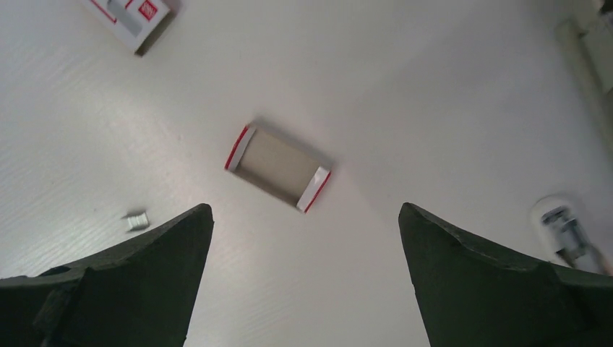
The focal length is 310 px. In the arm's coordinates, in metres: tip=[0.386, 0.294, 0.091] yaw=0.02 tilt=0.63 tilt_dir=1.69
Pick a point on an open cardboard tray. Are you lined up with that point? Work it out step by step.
Open cardboard tray: pixel (278, 168)
Spot straight below the gripper: (314, 168)
Error right in the image: about -0.026 m
Error up in the image: about 0.000 m
Image right, in the arm's axes = (cos(yaw), sin(yaw)) = (cos(0.02), sin(0.02)) = (1.000, 0.020)
Image up, in the arm's axes = (-sin(yaw), cos(yaw)) = (-0.020, 1.000)
Move = error right * image right + error up * image up = -0.026 * (1.000, 0.020) + 0.000 * (-0.020, 1.000) = (-0.026, -0.001) m
New position = tip + move = (0.386, 0.294) + (-0.026, -0.001) = (0.360, 0.293) m
Distance to move = sqrt((-0.026)^2 + (-0.001)^2) = 0.026 m
Lined up (within 0.02 m)? 0.026 >= 0.02, so no
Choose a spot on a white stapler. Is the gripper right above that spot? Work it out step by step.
White stapler: pixel (567, 231)
Spot straight below the gripper: (314, 168)
Error right in the image: about 0.186 m
Error up in the image: about -0.045 m
Image right, in the arm's axes = (cos(yaw), sin(yaw)) = (cos(0.02), sin(0.02)) = (1.000, 0.020)
Image up, in the arm's axes = (-sin(yaw), cos(yaw)) = (-0.020, 1.000)
Move = error right * image right + error up * image up = 0.186 * (1.000, 0.020) + (-0.045) * (-0.020, 1.000) = (0.187, -0.041) m
New position = tip + move = (0.386, 0.294) + (0.187, -0.041) = (0.573, 0.253) m
Distance to move = sqrt(0.187^2 + (-0.041)^2) = 0.191 m
Lined up (within 0.02 m)? 0.191 >= 0.02, so no
